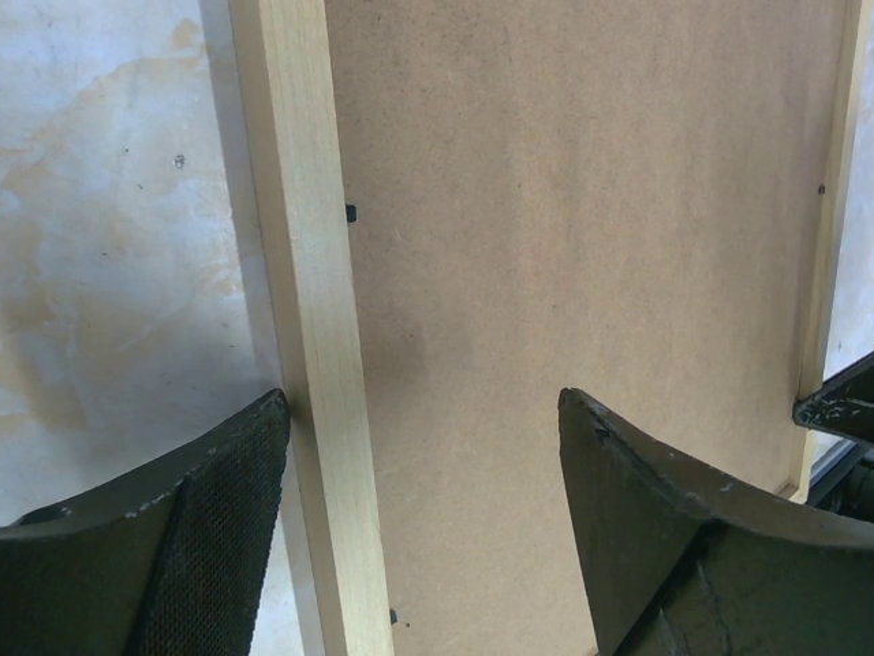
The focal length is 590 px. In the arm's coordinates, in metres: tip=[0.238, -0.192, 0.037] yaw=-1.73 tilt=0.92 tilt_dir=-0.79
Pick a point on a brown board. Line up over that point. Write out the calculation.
Brown board: pixel (585, 137)
Going straight down, the gripper lands at: (382, 388)
Offset right in the image ~ 0.078 m
Offset up in the image ~ 0.073 m
Image right, in the arm's axes = (cos(yaw), sin(yaw)) = (cos(-1.73), sin(-1.73)) = (-0.159, -0.987)
Image up, in the arm's axes = (-sin(yaw), cos(yaw)) = (0.987, -0.159)
Move = offset right * image right + offset up * image up = 0.078 * (-0.159, -0.987) + 0.073 * (0.987, -0.159) = (0.060, -0.089) m
Target = tip + move = (0.238, -0.192) + (0.060, -0.089) = (0.298, -0.281) m
Distance to move = sqrt(0.060**2 + (-0.089)**2) = 0.107 m
Lined up already (within 0.02 m)? 0.107 >= 0.02, so no
